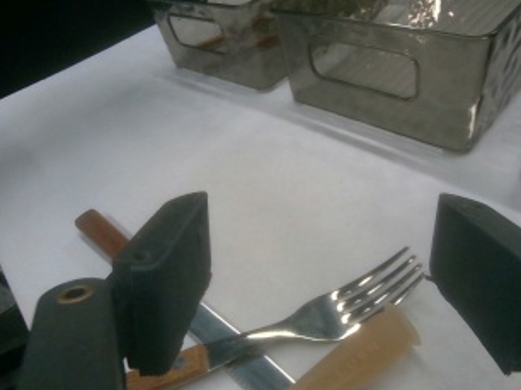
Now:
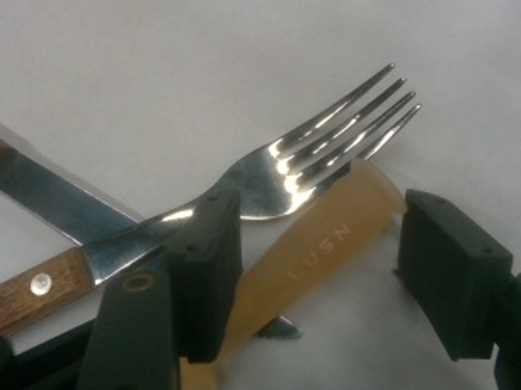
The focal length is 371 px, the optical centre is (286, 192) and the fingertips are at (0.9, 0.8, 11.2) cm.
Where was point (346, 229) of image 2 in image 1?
[376, 346]
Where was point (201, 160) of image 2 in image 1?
[286, 299]
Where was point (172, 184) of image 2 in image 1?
[265, 312]
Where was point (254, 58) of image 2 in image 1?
[325, 239]
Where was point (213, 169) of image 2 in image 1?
[293, 305]
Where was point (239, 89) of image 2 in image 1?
[314, 257]
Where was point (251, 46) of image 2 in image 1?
[323, 232]
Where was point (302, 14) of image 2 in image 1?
[356, 214]
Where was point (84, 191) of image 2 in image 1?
[211, 312]
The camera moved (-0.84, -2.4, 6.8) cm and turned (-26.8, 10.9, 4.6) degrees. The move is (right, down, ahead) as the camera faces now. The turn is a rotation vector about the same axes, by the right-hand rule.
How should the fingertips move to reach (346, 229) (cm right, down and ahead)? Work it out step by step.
In image 1: (376, 346)
Lens distortion: small
With the camera's turn undone = (376, 346) rotated by (26.8, -10.9, -4.6) degrees = (303, 158)
Shift in y = 158 - 229 = -71 px
Pixels from centre = 158 - 192 = -34 px
Depth = (focal length * move down - pixels from centre * move ahead) / shift = (371 * (-2.4) - (-34) * 6.8) / (-71) = (-890.4 - (-231.2)) / (-71) = -659.2 / (-71) = 9.3 cm
Right of the camera = (x - centre x) * depth / focal length = (346 - 286) * 9.3 / 371 = 1.5 cm
Down from the camera = (y - centre y) * depth / focal length = (229 - 192) * 9.3 / 371 = 0.9 cm
From the fingertips = (right, down, depth) - fingertips = (1.5, 0.9, 9.3) - (0.9, 0.8, 11.2) = (0.6, 0.1, -1.9) cm
Is that point where the fingertips would close? yes
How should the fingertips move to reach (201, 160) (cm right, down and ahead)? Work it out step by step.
In image 1: (286, 299)
Lens distortion: small
With the camera's turn undone = (286, 299) rotated by (26.8, -10.9, -4.6) degrees = (216, 124)
Shift in y = 124 - 160 = -36 px
Pixels from centre = 124 - 192 = -68 px
Depth = (focal length * move down - pixels from centre * move ahead) / shift = (371 * (-2.4) - (-68) * 6.8) / (-36) = (-890.4 - (-462.4)) / (-36) = -428 / (-36) = 11.9 cm
Right of the camera = (x - centre x) * depth / focal length = (201 - 286) * 11.9 / 371 = -2.7 cm
Down from the camera = (y - centre y) * depth / focal length = (160 - 192) * 11.9 / 371 = -1.0 cm
From the fingertips = (right, down, depth) - fingertips = (-2.7, -1.0, 11.9) - (0.9, 0.8, 11.2) = (-3.6, -1.8, 0.7) cm
Is that point where the fingertips would close? maybe
